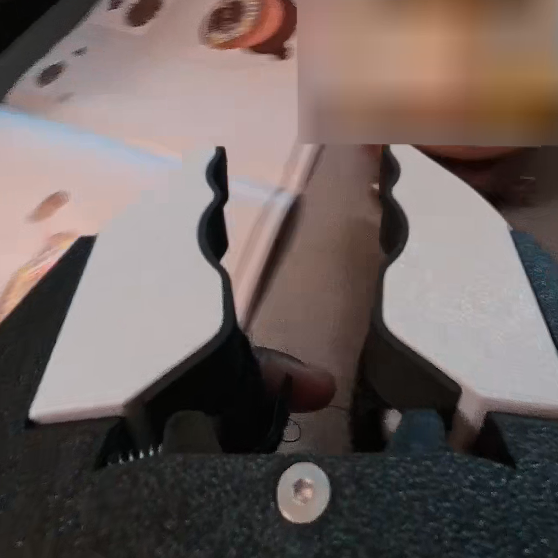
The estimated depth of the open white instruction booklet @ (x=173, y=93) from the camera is 9.5 inches.
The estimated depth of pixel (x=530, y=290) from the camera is 3.1 inches.
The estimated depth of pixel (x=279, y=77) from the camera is 9.4 inches.
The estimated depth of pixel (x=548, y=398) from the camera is 2.6 inches.
